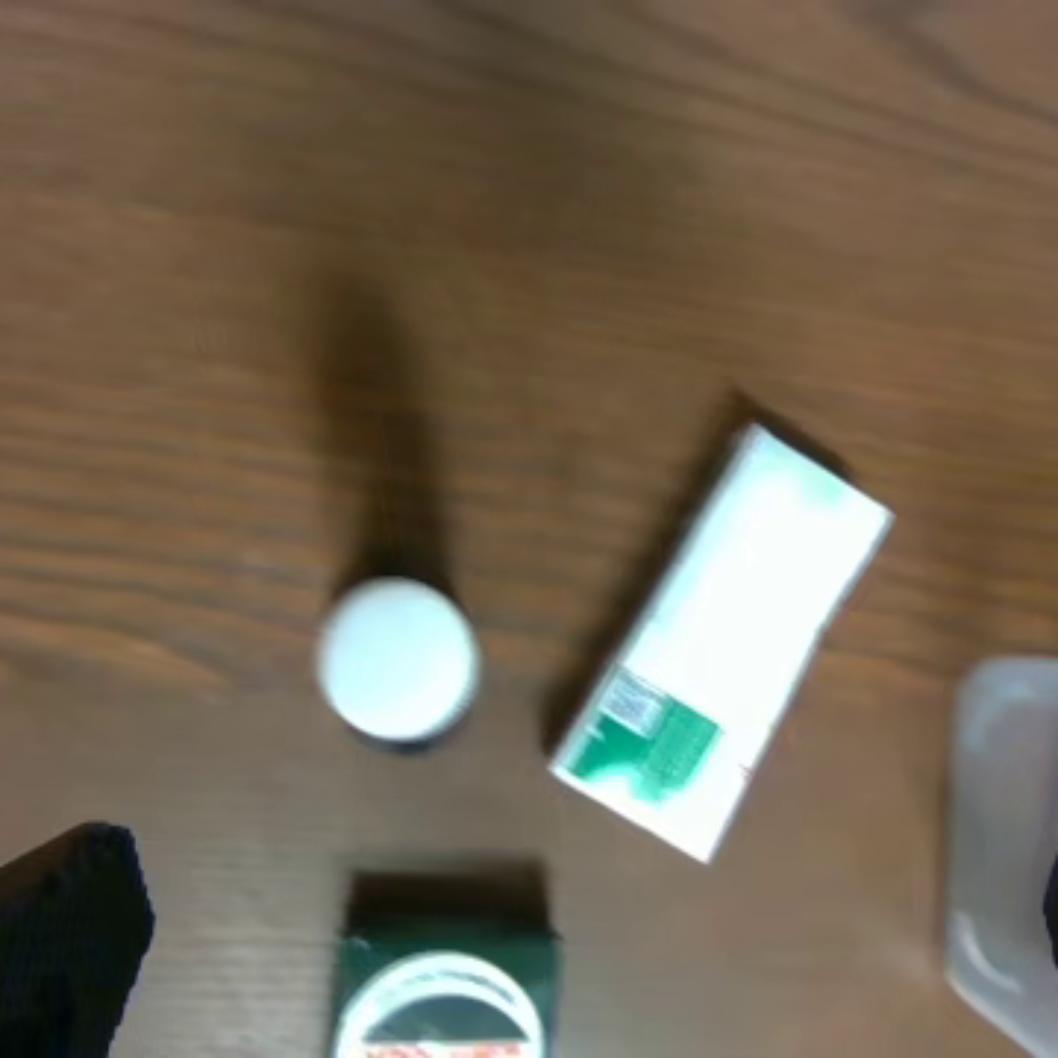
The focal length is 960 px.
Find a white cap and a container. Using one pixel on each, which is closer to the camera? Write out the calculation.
White cap: pixel (401, 662), depth: about 17.8 cm
Container: pixel (1053, 715), depth: about 26.2 cm
Depths: 17.8 < 26.2
Answer: white cap
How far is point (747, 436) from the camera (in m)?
0.291
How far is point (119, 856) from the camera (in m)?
0.092
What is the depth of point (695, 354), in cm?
31.4
